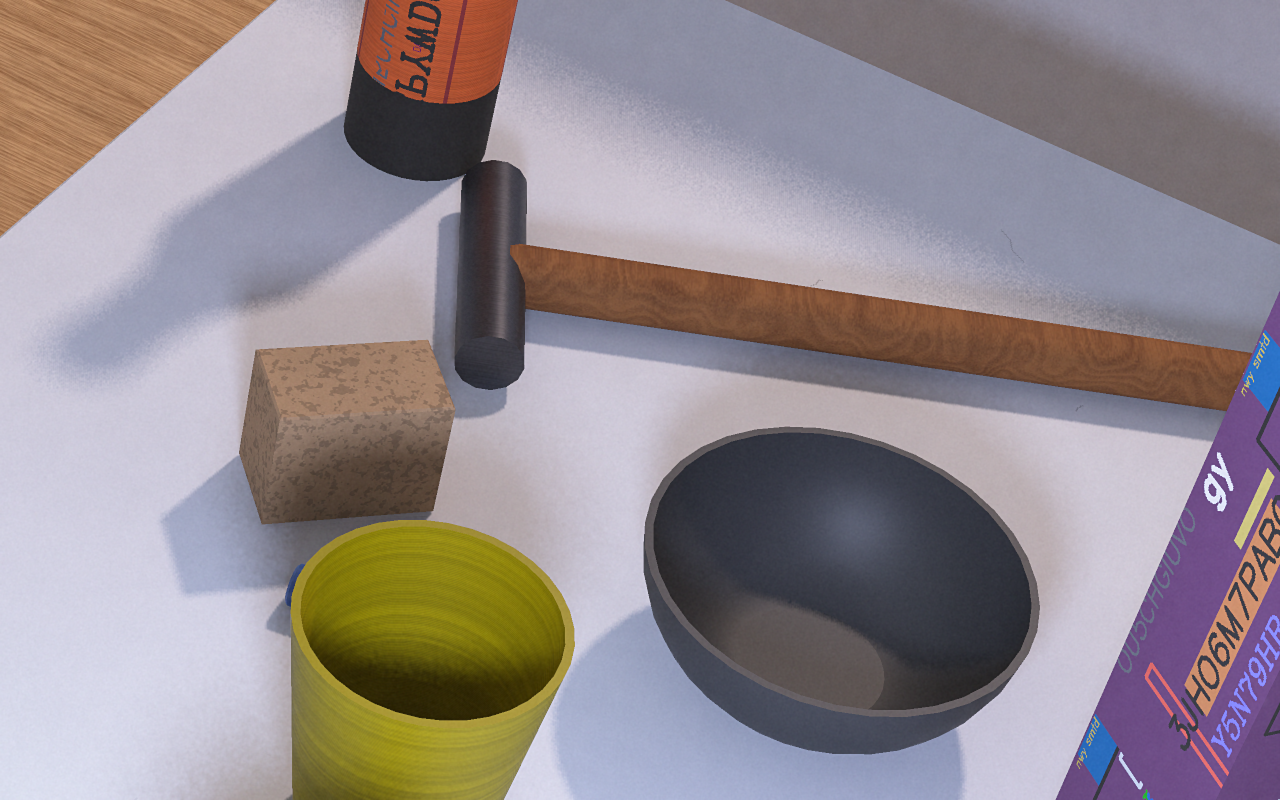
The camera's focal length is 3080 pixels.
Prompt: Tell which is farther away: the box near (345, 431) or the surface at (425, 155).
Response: the surface at (425, 155)

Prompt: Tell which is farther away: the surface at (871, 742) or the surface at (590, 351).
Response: the surface at (590, 351)

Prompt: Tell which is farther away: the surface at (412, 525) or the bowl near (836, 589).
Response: the bowl near (836, 589)

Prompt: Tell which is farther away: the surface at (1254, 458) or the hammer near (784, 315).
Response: the hammer near (784, 315)

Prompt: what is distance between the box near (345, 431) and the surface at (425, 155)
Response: approximately 21.1 cm

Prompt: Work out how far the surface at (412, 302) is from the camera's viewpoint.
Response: approximately 120.5 cm

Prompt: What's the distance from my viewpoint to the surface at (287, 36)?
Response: approximately 132.0 cm

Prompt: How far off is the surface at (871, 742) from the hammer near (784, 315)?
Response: approximately 23.9 cm

